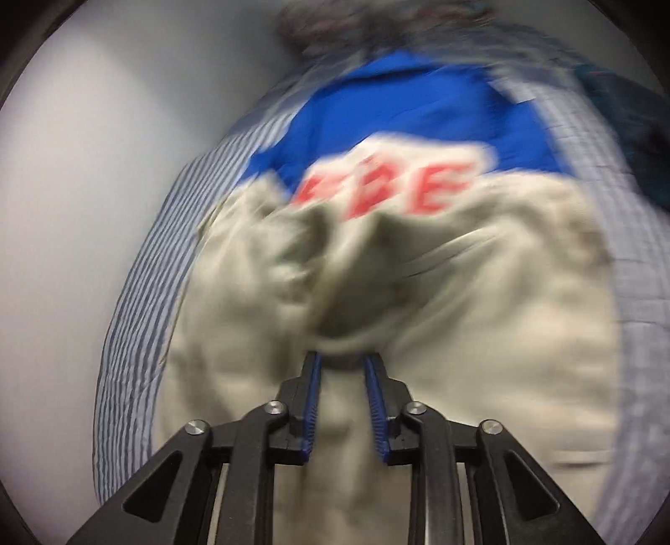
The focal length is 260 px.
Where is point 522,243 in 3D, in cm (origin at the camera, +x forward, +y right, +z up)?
(10.7, 9.6, 2.3)

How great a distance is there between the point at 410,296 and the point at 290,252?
0.224 ft

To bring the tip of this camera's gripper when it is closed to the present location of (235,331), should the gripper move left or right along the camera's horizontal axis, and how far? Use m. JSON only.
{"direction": "left", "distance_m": 0.056}

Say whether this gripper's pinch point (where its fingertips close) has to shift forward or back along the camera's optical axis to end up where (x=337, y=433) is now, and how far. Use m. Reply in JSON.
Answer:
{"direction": "back", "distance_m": 0.026}

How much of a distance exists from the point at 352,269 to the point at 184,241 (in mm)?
267

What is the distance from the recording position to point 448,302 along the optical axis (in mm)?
111

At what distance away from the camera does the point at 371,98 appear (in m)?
0.241

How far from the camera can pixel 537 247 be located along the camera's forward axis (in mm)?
103

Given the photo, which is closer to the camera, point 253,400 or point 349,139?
point 253,400

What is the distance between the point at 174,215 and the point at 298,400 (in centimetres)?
39.3

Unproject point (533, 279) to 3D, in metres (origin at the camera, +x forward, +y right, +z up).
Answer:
(0.099, 0.095, 0.004)

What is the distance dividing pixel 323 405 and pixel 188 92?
2.485 feet

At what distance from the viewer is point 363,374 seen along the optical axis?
0.374 feet

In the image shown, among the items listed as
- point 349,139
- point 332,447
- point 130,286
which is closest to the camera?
point 332,447

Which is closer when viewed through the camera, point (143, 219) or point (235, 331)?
point (235, 331)

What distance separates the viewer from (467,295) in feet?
0.356

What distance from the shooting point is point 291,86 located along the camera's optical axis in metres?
0.461

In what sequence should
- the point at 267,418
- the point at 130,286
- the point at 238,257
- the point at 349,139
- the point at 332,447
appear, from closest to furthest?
the point at 267,418, the point at 332,447, the point at 238,257, the point at 349,139, the point at 130,286

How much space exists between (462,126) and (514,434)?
229 millimetres

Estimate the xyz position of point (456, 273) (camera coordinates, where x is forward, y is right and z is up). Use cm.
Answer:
(11.4, 5.7, 0.7)

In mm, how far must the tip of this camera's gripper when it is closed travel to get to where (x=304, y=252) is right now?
60

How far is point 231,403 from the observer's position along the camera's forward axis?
118mm

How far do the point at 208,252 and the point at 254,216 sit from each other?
42 millimetres

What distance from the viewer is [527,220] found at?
109 millimetres

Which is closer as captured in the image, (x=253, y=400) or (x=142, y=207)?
(x=253, y=400)

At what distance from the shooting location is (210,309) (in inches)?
5.57

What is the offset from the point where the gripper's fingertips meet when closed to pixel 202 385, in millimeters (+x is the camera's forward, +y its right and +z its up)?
(1, -81, -22)
